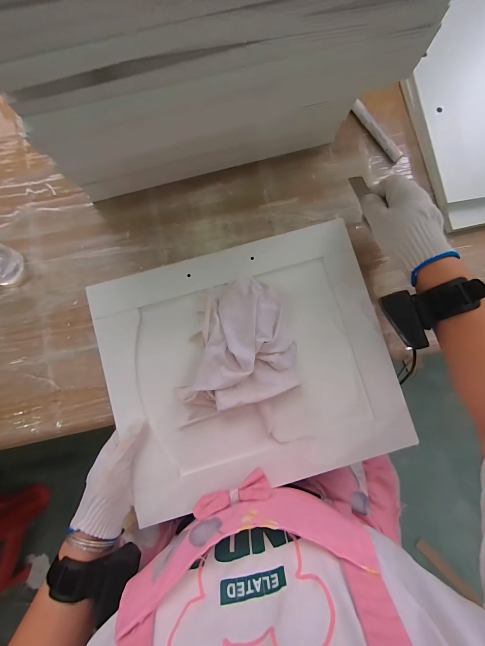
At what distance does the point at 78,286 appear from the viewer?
388 millimetres

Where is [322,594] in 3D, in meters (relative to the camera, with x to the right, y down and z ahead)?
(0.059, 0.199, 0.191)

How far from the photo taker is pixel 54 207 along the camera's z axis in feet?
1.30

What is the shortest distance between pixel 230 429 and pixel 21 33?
42.3cm

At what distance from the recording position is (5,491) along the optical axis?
1191 mm

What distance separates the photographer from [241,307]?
0.34 metres

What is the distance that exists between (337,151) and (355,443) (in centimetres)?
44.4

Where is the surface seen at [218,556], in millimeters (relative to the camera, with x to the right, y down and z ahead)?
(-21, 210, 235)

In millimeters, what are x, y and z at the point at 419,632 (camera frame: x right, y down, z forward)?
(113, 199, 167)

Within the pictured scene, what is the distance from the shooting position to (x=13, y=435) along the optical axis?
1.194 ft

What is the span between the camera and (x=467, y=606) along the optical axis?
17.3 cm

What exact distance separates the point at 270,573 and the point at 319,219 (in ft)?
1.39

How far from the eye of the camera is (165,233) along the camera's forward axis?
0.40 m

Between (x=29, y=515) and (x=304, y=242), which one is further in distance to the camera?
(x=29, y=515)

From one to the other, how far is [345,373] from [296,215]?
0.819ft

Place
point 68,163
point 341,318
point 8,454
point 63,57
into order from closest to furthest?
1. point 63,57
2. point 68,163
3. point 341,318
4. point 8,454

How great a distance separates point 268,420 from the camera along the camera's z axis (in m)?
0.35

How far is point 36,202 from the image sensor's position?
39.8 centimetres

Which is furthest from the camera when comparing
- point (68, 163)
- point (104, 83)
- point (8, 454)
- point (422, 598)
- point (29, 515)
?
point (8, 454)

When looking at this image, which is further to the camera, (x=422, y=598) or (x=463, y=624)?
(x=422, y=598)

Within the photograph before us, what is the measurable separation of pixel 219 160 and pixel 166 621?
1.619ft

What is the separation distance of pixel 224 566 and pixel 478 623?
174 millimetres

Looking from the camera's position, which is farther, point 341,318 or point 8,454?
point 8,454
